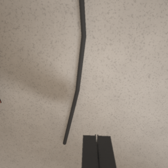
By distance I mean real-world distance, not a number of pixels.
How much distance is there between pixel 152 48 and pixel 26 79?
12.2cm

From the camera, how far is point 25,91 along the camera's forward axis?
142mm

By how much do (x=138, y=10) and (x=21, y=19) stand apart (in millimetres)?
96

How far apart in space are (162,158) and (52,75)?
0.578 feet

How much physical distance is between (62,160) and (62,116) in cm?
7.4

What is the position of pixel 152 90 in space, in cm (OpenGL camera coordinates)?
(7.0, -0.7, -13.6)

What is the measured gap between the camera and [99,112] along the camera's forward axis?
0.491ft

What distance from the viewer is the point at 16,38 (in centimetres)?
12.1

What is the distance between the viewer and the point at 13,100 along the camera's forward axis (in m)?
0.147

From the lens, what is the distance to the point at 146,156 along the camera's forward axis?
176 millimetres

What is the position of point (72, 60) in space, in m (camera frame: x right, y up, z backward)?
(-0.011, 0.022, -0.126)

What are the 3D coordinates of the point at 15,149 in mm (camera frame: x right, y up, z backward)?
(-89, -85, -178)

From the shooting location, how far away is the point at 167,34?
11.4 cm

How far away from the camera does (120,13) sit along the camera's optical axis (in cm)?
10.9

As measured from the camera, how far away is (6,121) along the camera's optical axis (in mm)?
159

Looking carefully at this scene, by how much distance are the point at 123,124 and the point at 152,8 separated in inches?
4.62

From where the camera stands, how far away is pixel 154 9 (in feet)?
0.350
